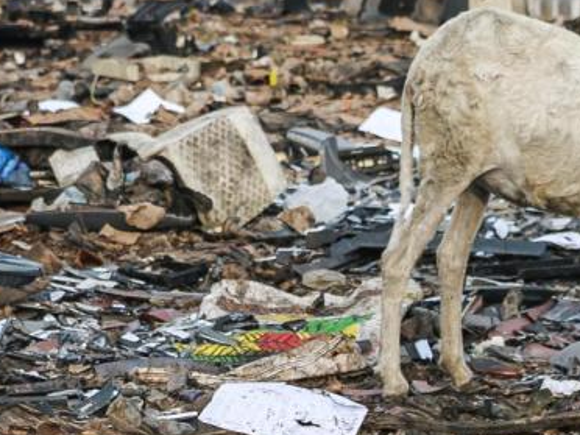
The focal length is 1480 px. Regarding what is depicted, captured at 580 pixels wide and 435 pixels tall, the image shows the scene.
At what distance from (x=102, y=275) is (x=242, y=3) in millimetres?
13432

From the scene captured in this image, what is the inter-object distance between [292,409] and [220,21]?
12.1 meters

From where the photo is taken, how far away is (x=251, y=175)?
9465 millimetres

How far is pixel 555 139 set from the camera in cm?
619

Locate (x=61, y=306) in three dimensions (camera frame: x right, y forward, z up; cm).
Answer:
(-120, 773, -47)

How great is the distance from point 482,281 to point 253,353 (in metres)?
1.65

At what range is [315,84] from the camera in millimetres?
14083

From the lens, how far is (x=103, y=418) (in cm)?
612

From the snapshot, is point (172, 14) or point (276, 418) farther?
point (172, 14)

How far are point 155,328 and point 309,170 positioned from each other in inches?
141

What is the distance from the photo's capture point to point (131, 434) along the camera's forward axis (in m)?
5.99

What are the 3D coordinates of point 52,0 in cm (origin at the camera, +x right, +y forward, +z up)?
(-304, 1910, 276)

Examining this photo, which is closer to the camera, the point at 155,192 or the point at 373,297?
the point at 373,297

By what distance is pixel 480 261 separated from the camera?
27.8 ft

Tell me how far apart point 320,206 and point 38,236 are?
1.89 meters

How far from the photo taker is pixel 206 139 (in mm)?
9370

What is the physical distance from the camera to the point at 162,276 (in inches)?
328

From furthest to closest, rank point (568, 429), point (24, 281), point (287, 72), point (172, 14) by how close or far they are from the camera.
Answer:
point (172, 14)
point (287, 72)
point (24, 281)
point (568, 429)

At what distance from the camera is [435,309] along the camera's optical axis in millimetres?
7632

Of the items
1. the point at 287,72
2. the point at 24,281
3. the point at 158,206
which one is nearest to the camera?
the point at 24,281

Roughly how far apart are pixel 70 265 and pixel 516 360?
283cm

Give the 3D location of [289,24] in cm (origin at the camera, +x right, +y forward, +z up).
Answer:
(-1, 1768, 228)
